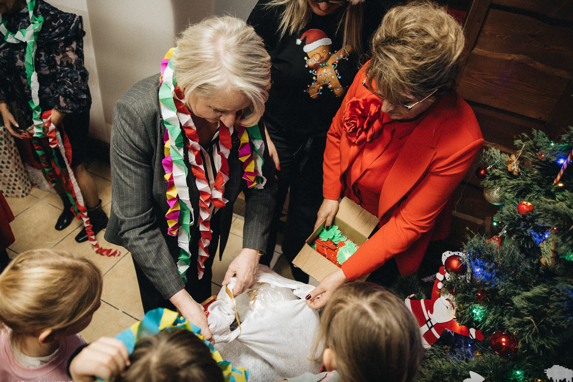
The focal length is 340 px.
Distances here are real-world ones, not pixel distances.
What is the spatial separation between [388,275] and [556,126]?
119 centimetres

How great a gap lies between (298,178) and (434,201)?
912 mm

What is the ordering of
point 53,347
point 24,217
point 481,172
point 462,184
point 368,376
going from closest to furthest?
1. point 368,376
2. point 53,347
3. point 481,172
4. point 462,184
5. point 24,217

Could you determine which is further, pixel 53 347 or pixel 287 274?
pixel 287 274

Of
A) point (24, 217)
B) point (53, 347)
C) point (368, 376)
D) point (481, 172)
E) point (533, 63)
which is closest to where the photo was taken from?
point (368, 376)

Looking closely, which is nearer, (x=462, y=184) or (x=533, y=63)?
(x=533, y=63)

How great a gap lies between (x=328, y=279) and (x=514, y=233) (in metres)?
0.72

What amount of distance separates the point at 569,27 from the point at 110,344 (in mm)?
2306

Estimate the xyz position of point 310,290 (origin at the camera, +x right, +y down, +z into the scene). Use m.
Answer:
(0.11, 0.45, 1.55)

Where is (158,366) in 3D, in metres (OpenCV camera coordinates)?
(-0.29, 0.39, 0.75)

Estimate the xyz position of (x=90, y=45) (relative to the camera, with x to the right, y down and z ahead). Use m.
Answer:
(-1.51, -1.13, 2.62)

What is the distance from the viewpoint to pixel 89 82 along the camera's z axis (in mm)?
2819

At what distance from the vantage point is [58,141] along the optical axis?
2257 millimetres

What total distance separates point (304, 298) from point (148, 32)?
2.08 meters

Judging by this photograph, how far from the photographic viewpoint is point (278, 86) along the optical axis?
1764mm

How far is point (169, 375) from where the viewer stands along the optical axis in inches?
29.2

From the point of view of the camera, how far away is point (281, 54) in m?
1.70

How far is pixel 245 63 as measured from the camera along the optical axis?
3.57ft

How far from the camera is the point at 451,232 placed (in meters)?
2.38

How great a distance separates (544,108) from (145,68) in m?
2.62

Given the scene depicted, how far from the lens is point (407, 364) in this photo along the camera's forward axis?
0.95 m

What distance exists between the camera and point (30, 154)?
109 inches
